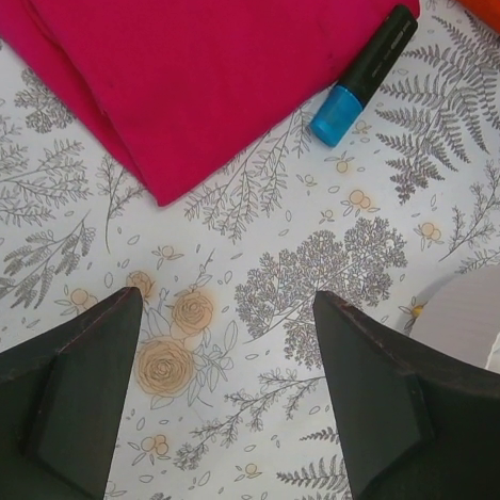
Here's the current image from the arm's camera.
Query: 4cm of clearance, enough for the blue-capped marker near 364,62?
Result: Yes
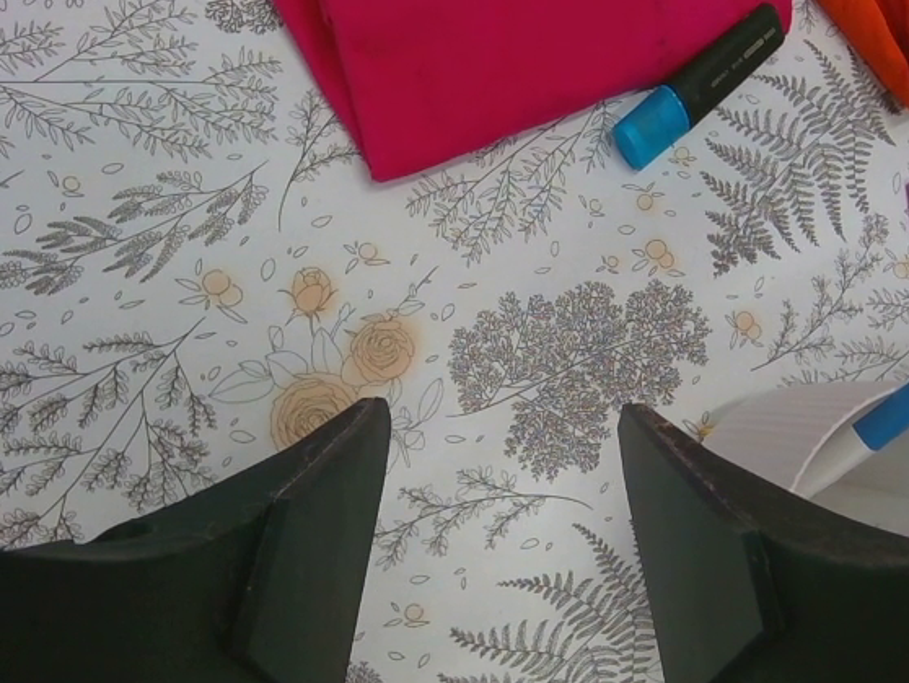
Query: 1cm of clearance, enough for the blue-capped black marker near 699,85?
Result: No
